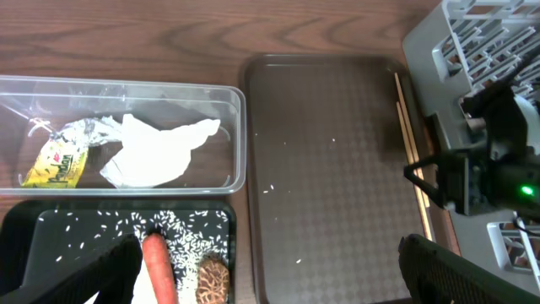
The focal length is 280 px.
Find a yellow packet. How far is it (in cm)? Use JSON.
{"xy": [55, 172], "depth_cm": 32.6}
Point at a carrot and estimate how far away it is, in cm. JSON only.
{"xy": [154, 245], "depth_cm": 33.9}
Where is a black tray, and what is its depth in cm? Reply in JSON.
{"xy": [38, 240], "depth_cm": 34.7}
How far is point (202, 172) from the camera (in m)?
0.403
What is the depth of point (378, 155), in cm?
44.8
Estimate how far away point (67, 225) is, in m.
0.356
